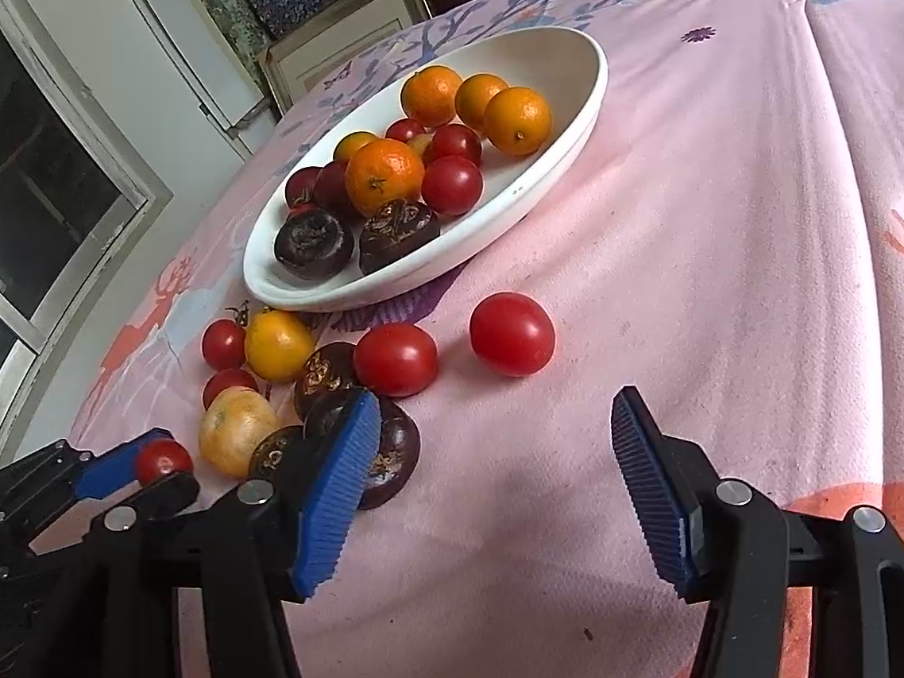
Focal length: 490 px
The red tomato at (509, 328), when compared with the pink deer-print cloth at (840, 217) in the photo, sits on the left.
For the pink deer-print cloth at (840, 217) to get to the white bowl at (558, 63), it must be dragged across the image to the left.
the white bowl at (558, 63) is the destination; in depth from the camera, the red tomato at (509, 328) goes farther
Relative to the white bowl at (558, 63), the pink deer-print cloth at (840, 217) in camera depth is closer.
Looking at the image, the white bowl at (558, 63) is positioned relative to the red tomato at (509, 328) in this vertical direction: up.
